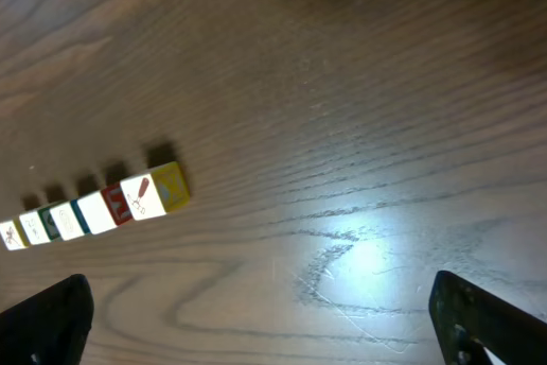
forward end effector travel left to the whitish block at (93, 208) (cm) ... 14.8
the small whitish printed cube at (14, 237) horizontal offset from tool tip (cm; use signs: + is right) ... -22.4
remaining stroke from the fingertips to the small whitish printed cube at (14, 237) (cm) ... 19.1
the whitish block at (93, 208) offset left or right of the jaws (cm; use signs: + is right) ... -12.0
